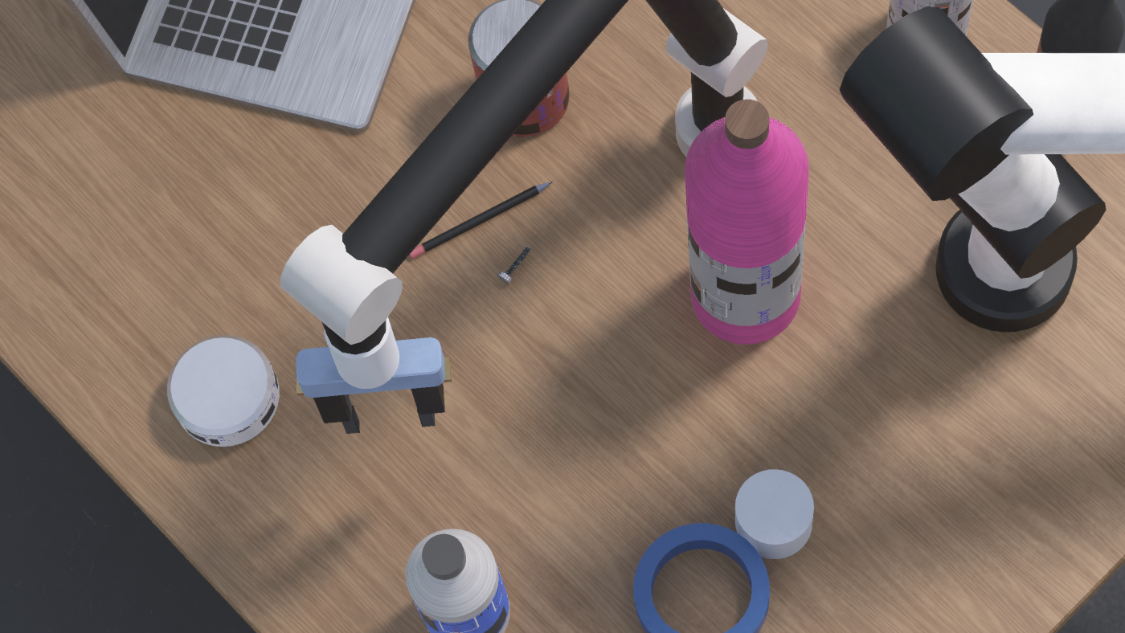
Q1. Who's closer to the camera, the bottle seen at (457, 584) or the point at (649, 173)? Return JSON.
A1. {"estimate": "bottle seen at (457, 584)"}

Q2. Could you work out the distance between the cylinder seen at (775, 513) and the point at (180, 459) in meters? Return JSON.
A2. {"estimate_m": 0.47}

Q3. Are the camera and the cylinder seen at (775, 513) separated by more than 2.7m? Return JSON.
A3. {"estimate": false}

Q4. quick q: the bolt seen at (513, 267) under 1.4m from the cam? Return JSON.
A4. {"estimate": false}

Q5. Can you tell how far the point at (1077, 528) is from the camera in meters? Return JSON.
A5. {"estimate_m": 1.78}

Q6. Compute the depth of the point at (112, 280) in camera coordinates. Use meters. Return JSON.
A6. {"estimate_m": 1.91}

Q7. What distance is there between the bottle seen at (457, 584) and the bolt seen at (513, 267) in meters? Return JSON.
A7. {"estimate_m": 0.33}

